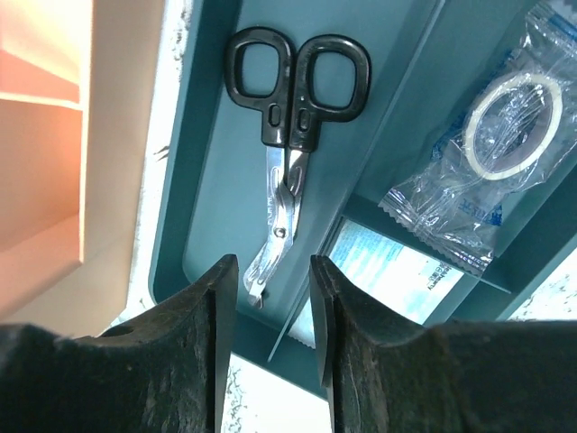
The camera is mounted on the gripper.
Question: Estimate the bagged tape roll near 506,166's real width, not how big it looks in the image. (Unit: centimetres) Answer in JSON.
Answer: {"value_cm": 2.8}

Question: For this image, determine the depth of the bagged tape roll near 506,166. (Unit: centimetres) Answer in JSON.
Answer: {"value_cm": 12.8}

